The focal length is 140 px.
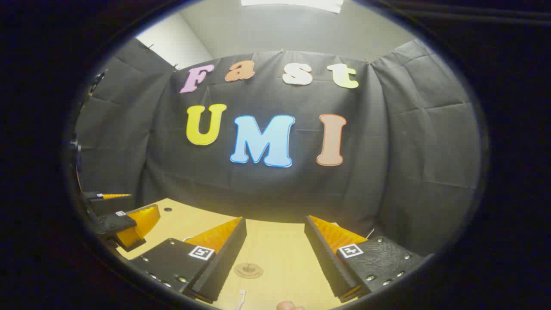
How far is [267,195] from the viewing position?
725mm

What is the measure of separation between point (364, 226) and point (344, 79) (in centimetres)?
106.1

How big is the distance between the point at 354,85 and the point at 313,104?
36.4 centimetres

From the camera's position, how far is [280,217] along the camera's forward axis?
2.356ft

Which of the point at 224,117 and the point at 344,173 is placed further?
the point at 224,117

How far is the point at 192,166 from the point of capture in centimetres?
78.0

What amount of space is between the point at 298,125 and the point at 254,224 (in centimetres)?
63.4

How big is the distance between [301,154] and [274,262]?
562mm

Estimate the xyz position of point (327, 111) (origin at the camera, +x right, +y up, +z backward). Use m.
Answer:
(0.286, 0.299, -0.689)

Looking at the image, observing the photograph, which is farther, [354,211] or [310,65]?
[310,65]

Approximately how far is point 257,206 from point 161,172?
770 mm

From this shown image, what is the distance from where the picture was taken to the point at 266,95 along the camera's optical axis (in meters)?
0.75

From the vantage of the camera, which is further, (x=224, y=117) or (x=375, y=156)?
(x=224, y=117)

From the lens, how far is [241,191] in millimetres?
751

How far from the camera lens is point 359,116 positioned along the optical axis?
65.5 centimetres

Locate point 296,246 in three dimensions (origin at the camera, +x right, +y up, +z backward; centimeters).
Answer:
(8.4, -40.3, -45.7)

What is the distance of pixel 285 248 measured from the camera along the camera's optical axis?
43.7 cm

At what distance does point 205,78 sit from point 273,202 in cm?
113.4

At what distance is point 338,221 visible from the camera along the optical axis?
671mm

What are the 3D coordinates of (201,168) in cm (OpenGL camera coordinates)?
(-46.5, -6.8, -78.0)

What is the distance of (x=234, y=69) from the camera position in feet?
2.61
